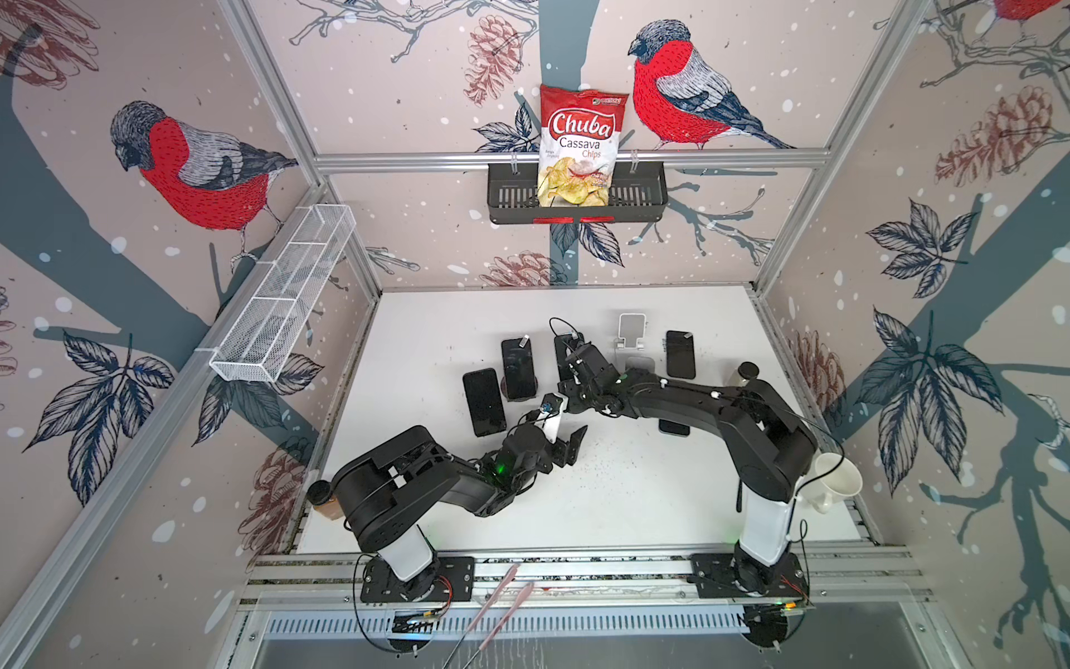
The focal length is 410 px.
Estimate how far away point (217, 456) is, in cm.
68.6
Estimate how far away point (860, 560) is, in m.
0.772
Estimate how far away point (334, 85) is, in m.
0.852
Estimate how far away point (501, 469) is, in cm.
70.3
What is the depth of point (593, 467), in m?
0.883
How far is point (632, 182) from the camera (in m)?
0.962
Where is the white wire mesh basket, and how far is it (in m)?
(261, 338), 0.719 m
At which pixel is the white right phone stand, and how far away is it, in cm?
(630, 331), 102.1 cm
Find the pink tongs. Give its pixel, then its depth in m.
(497, 630), 0.682 m
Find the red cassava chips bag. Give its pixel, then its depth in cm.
(580, 130), 84.5 cm
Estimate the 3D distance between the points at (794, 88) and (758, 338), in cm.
60.6
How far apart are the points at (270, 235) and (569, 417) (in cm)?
75.7
